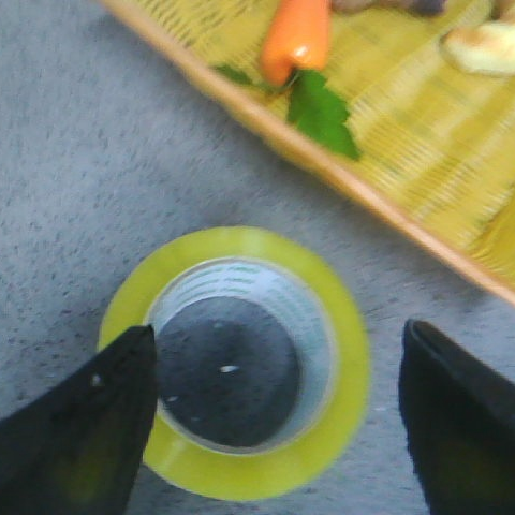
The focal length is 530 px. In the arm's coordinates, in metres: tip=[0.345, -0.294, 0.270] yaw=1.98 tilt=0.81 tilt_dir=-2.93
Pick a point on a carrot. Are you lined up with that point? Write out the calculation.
Carrot: pixel (296, 43)
Going straight down, the gripper lands at: (199, 436)
Error right in the picture ≈ 0.033 m
Error up in the picture ≈ 0.212 m
Picture right, in the arm's axes = (cos(yaw), sin(yaw)) = (cos(1.98), sin(1.98)) = (-0.398, 0.917)
Picture up, in the arm's axes = (-sin(yaw), cos(yaw)) = (-0.917, -0.398)
Move = error right × picture right + error up × picture up = 0.033 × (-0.398, 0.917) + 0.212 × (-0.917, -0.398) = (-0.208, -0.054) m
Target = tip + move = (0.345, -0.294) + (-0.208, -0.054) = (0.137, -0.348) m
Distance to move = √((-0.208)² + (-0.054)²) = 0.215 m
Lined up (within 0.02 m)? 0.215 ≥ 0.02, so no
